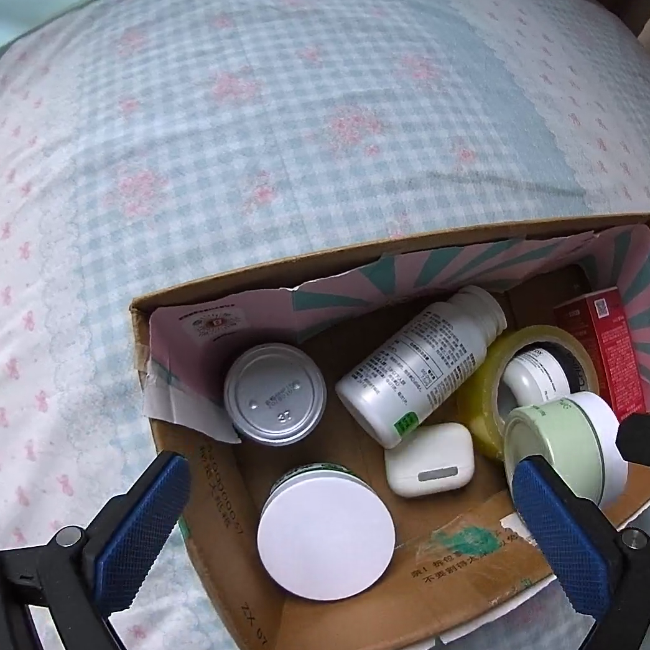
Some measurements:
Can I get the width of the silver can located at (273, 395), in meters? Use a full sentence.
To fit around the silver can located at (273, 395), the fingers should spread 0.052 m.
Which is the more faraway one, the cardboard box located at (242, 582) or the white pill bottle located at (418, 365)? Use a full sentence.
Given the cardboard box located at (242, 582) and the white pill bottle located at (418, 365), the farther one from the lens is the white pill bottle.
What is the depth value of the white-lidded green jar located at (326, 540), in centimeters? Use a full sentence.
In camera coordinates, the white-lidded green jar located at (326, 540) has a depth of 16.9 cm.
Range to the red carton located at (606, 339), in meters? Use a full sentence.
The estimated depth of the red carton located at (606, 339) from the camera is 0.232 m.
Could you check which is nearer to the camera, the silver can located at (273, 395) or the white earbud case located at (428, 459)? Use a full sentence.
When the silver can located at (273, 395) and the white earbud case located at (428, 459) are compared by distance to the camera, the closer is the silver can.
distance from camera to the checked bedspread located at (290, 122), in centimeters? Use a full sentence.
The range from the camera to the checked bedspread located at (290, 122) is 25.5 cm.
